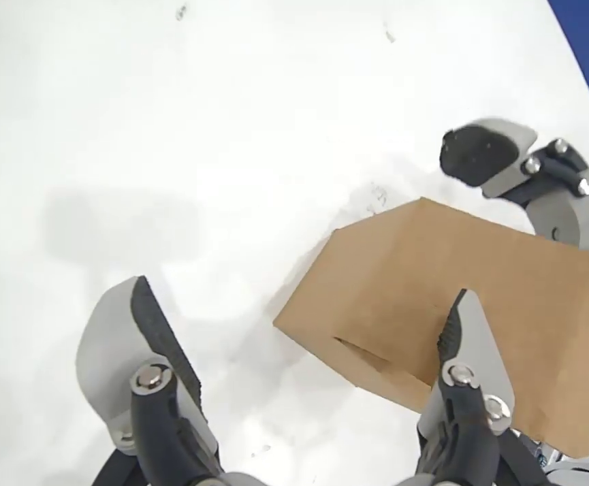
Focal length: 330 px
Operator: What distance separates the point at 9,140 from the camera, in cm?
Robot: It's roughly 16.3 centimeters from the lens.
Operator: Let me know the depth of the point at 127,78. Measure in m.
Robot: 0.189 meters.
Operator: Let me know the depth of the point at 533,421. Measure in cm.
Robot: Around 10.0 centimeters.
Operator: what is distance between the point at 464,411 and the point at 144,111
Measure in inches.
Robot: roughly 8.0 inches
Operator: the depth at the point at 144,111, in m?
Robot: 0.190 meters, roughly.
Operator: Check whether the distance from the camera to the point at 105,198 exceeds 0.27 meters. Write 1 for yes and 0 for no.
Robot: 0
